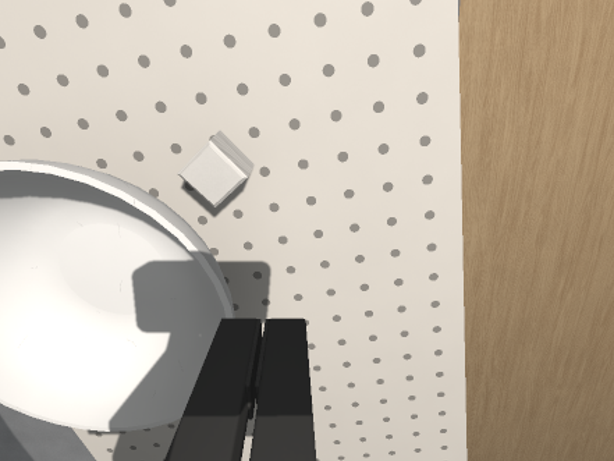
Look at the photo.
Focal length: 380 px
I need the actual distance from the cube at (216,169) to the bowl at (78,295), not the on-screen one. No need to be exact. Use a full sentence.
As the crow flies, the cube at (216,169) to the bowl at (78,295) is 12 cm.
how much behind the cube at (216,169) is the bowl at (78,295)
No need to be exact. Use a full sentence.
Along the viewing axis, the bowl at (78,295) lies beyond the cube at (216,169) by 5 cm.
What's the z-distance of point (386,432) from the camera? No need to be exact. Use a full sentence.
From where the picture was taken, point (386,432) is about 26 cm away.
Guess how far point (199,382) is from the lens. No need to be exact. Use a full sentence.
Point (199,382) has a depth from the camera of 7 cm.
